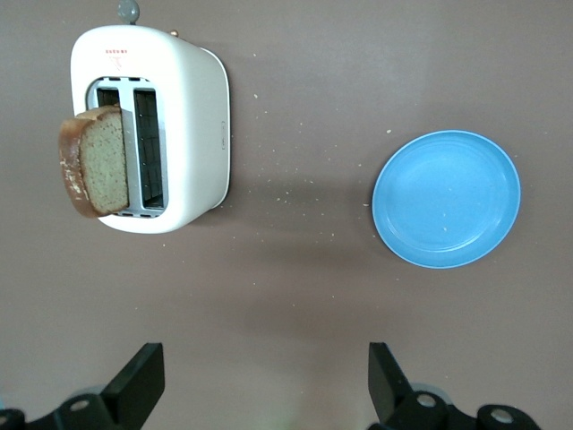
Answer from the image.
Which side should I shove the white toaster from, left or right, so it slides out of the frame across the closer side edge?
Right
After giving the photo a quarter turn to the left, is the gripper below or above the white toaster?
Above
